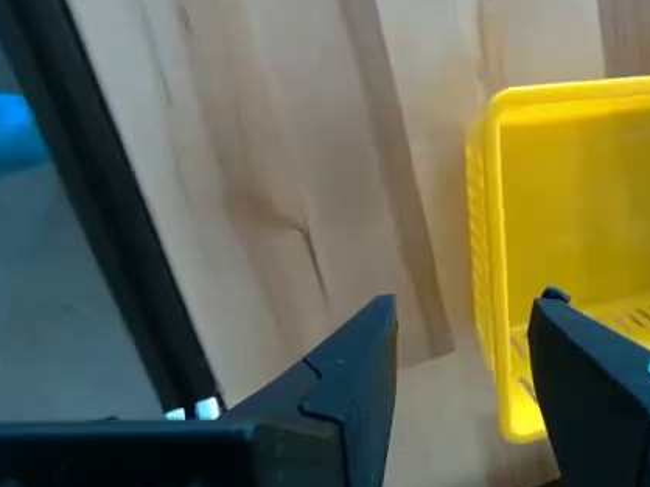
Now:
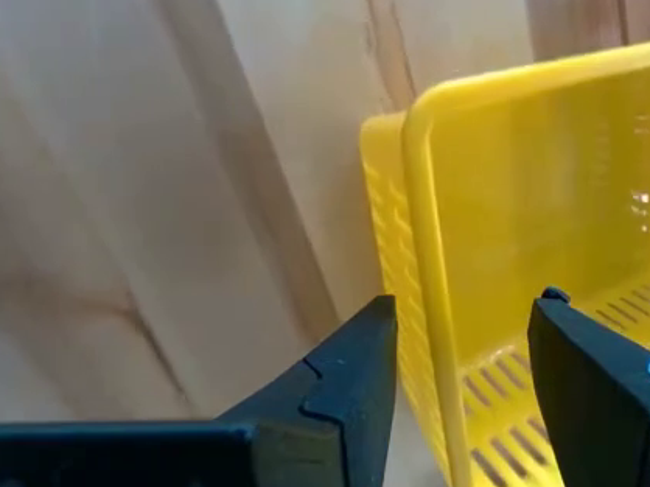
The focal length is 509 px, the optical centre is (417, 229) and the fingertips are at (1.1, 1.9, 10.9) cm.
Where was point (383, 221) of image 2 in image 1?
[473, 191]
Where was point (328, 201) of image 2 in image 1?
[438, 176]
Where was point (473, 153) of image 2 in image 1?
[548, 155]
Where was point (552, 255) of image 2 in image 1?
[613, 250]
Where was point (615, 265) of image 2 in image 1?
out of view
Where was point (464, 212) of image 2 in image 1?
[535, 199]
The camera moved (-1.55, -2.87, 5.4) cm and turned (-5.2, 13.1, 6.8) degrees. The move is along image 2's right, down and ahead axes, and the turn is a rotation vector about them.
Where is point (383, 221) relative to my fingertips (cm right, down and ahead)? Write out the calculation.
Match in image 1: (473, 191)
Lens distortion: small
Corrected for the turn = (473, 191) rotated by (5.2, -13.1, -6.8) degrees = (349, 144)
Parallax in y = 144 - 221 = -77 px
Pixels from centre = 144 - 229 = -85 px
Depth = (focal length * move down - pixels from centre * move ahead) / parallax = (509 * (-2.87) - (-85) * 5.4) / (-77) = (-1460.83 - (-459)) / (-77) = -1001.83 / (-77) = 13.0 cm
Right of the camera = (x - centre x) * depth / focal length = (383 - 417) * 13.0 / 509 = -0.9 cm
Down from the camera = (y - centre y) * depth / focal length = (221 - 229) * 13.0 / 509 = -0.2 cm
From the fingertips = (right, down, depth) - fingertips = (-0.9, -0.2, 13.0) - (1.1, 1.9, 10.9) = (-2.0, -2.1, 2.1) cm
Between the fingers? no
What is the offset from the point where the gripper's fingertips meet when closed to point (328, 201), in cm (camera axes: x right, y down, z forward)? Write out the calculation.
Match in image 1: (438, 176)
Lens distortion: small
Corrected for the turn = (438, 176) rotated by (5.2, -13.1, -6.8) degrees = (311, 132)
Parallax in y = 132 - 201 = -69 px
Pixels from centre = 132 - 229 = -97 px
Depth = (focal length * move down - pixels from centre * move ahead) / parallax = (509 * (-2.87) - (-97) * 5.4) / (-69) = (-1460.83 - (-523.8)) / (-69) = -937.03 / (-69) = 13.6 cm
Right of the camera = (x - centre x) * depth / focal length = (328 - 417) * 13.6 / 509 = -2.4 cm
Down from the camera = (y - centre y) * depth / focal length = (201 - 229) * 13.6 / 509 = -0.7 cm
From the fingertips = (right, down, depth) - fingertips = (-2.4, -0.7, 13.6) - (1.1, 1.9, 10.9) = (-3.5, -2.6, 2.7) cm
Between the fingers? no
